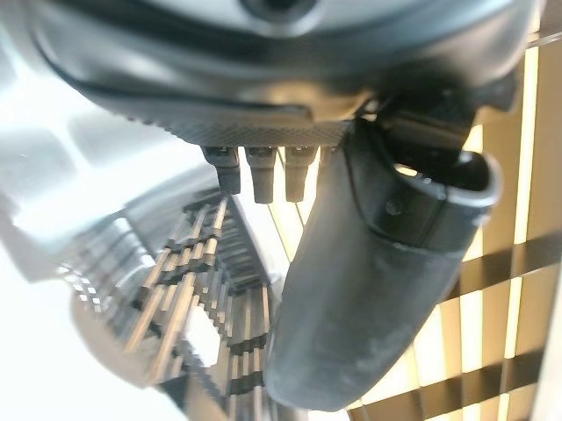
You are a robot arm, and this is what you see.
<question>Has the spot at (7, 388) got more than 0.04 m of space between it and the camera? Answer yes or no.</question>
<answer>Yes.</answer>
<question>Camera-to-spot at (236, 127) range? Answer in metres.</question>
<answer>0.070</answer>
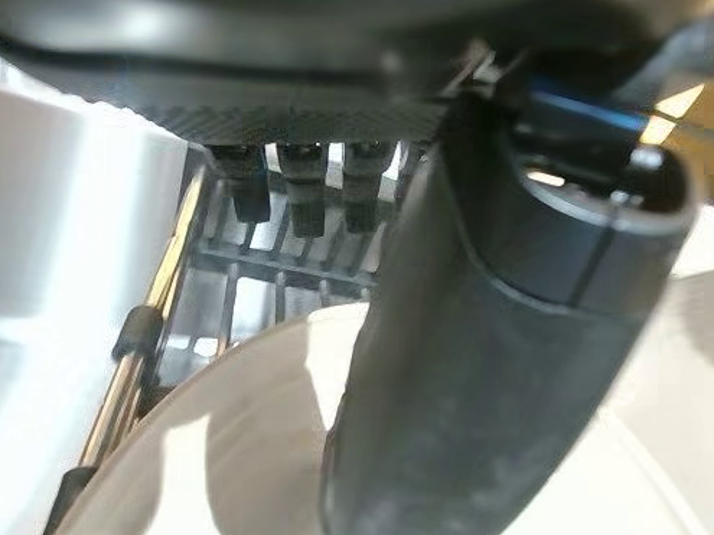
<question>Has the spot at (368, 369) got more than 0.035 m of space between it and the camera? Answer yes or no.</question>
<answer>Yes.</answer>
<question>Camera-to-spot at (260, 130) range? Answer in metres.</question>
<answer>0.077</answer>
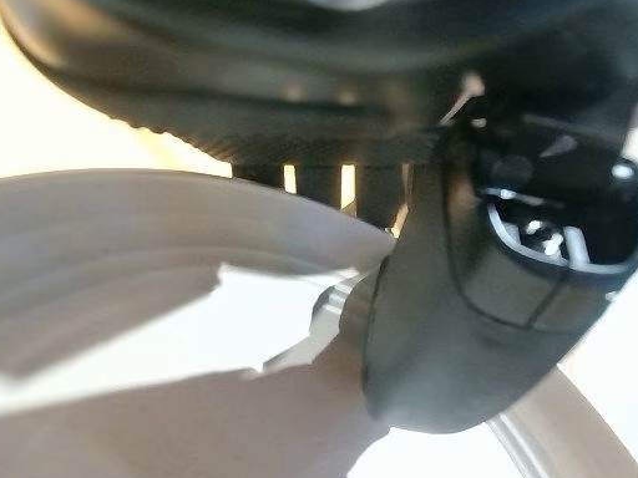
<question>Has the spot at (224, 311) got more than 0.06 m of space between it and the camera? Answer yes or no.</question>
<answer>Yes.</answer>
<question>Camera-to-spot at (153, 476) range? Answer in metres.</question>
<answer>0.090</answer>
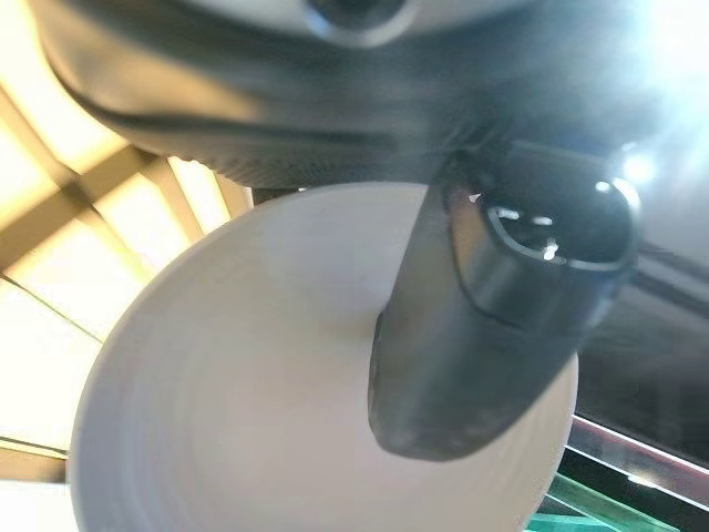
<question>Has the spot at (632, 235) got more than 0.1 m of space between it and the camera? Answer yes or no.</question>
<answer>No.</answer>
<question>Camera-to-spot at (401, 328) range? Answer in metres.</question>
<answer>0.073</answer>
